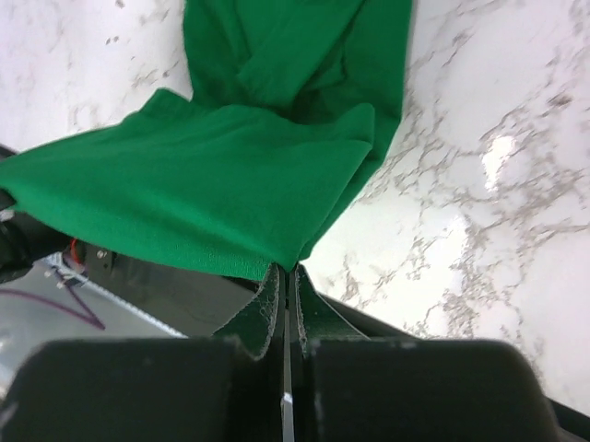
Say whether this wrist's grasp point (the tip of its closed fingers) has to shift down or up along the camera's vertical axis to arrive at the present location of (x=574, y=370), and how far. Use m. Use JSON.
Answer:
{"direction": "down", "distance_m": 0.103}

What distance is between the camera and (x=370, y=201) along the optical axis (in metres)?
0.320

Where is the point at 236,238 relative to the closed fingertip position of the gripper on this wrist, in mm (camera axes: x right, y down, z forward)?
(-23, -14, 8)

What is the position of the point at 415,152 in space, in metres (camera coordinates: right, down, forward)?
(0.099, -0.056, 0.292)

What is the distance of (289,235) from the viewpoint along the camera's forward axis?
150mm

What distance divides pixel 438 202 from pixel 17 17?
51.2cm

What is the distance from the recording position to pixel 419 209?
305mm

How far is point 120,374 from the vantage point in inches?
1.26

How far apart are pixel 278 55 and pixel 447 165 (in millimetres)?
159

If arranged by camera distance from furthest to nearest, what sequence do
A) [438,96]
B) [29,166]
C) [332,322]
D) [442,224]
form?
[442,224] > [438,96] > [29,166] > [332,322]

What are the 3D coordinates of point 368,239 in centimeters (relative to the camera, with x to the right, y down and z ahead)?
(6.9, 1.7, 33.3)

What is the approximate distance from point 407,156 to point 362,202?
0.056 meters

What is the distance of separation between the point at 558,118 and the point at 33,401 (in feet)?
1.019

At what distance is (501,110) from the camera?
259 mm

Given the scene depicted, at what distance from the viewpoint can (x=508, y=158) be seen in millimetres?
267

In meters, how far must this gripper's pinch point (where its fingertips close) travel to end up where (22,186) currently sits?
0.165

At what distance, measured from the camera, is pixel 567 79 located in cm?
23.8

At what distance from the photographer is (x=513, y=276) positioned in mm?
292

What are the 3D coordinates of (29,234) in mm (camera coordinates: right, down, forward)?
(-323, 15, 438)

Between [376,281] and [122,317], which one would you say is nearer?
[376,281]

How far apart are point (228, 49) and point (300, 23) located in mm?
72

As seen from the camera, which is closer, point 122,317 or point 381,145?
point 381,145

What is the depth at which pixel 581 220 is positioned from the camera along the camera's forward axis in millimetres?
260

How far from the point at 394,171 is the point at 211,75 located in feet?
0.594

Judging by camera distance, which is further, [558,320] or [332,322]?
[558,320]

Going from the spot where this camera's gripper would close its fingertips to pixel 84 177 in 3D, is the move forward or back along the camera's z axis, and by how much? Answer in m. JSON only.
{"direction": "forward", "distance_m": 0.042}

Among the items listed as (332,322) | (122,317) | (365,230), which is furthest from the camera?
(122,317)
